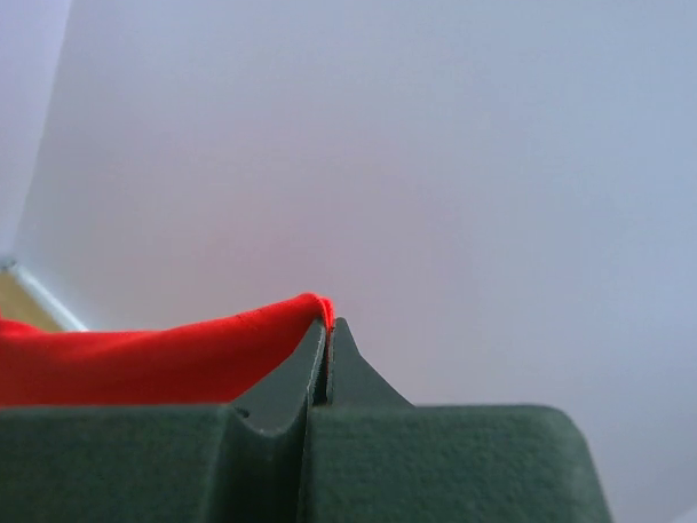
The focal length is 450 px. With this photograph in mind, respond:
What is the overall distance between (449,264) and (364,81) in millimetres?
263

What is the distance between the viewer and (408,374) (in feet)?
2.13

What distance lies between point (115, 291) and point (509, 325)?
738 millimetres

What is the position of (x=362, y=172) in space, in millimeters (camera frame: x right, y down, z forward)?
(19, -122, 616)

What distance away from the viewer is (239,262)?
737mm

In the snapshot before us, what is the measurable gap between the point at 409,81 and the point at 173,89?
1.304ft

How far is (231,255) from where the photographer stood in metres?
0.74

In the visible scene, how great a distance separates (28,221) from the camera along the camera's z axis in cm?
95.8

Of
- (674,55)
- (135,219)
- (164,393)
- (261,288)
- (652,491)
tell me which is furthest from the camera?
(135,219)

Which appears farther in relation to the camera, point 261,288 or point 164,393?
point 261,288

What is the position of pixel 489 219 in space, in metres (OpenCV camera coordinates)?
(0.174, -0.052, 0.557)

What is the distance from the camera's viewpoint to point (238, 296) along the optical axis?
751 millimetres

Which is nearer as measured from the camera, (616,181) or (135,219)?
(616,181)

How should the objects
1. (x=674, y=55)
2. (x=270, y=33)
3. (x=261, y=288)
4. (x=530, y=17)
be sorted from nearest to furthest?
1. (x=674, y=55)
2. (x=530, y=17)
3. (x=270, y=33)
4. (x=261, y=288)

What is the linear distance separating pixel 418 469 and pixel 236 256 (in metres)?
0.73

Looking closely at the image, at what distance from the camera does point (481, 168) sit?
548 mm

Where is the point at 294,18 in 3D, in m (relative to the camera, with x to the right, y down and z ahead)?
(-0.073, -0.329, 0.610)

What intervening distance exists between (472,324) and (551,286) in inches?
4.34

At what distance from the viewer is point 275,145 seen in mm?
666

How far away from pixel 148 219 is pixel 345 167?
0.40 metres

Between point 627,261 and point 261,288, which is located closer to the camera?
point 627,261

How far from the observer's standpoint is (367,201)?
621mm

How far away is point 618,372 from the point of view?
529 mm
